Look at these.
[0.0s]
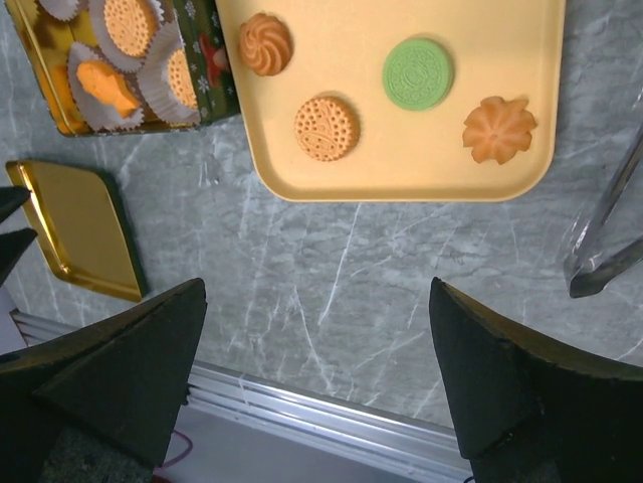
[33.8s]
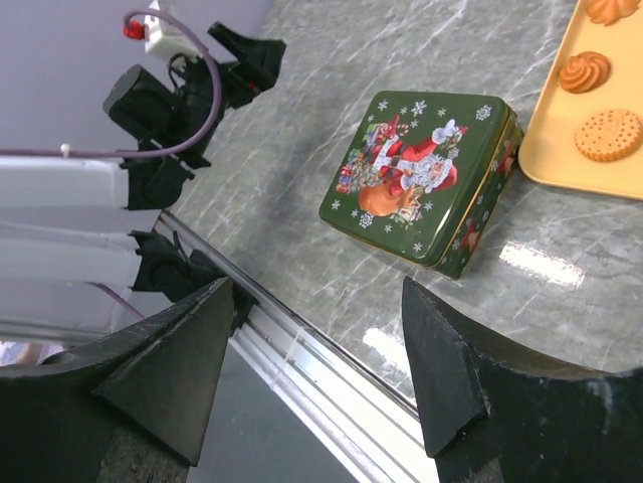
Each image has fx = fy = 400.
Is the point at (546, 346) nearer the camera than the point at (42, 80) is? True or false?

true

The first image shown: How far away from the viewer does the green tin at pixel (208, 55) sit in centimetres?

28.0 centimeters

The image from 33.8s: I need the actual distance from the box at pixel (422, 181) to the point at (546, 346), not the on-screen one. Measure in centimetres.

18.2 centimeters

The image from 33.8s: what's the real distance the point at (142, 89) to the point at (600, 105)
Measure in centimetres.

46.2 centimeters

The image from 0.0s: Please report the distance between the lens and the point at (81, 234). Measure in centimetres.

50.3 centimeters

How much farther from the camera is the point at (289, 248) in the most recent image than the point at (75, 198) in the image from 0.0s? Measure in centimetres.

9.6 centimeters

